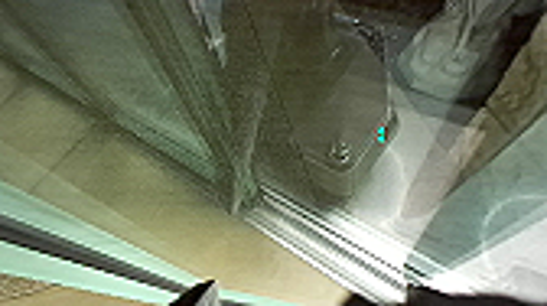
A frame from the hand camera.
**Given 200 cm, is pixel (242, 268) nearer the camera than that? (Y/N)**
Y

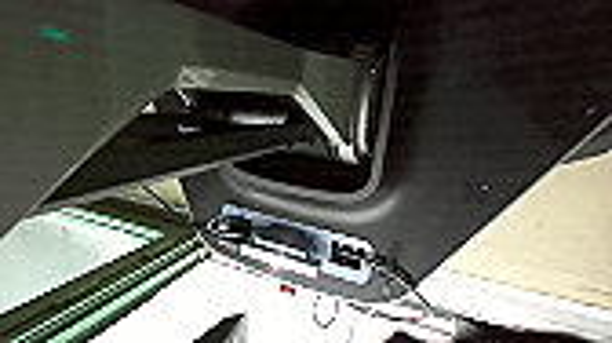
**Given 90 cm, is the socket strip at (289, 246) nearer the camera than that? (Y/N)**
Y

